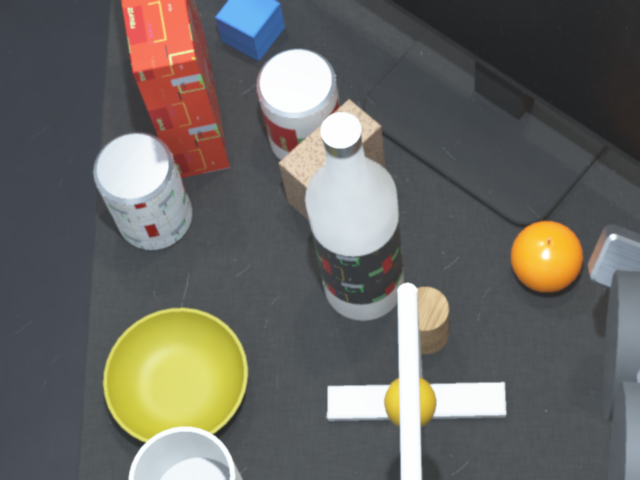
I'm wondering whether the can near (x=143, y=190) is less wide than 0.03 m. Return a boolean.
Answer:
false
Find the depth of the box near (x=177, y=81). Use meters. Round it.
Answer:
about 1.2 m
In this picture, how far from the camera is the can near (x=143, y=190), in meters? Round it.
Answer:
about 1.3 m
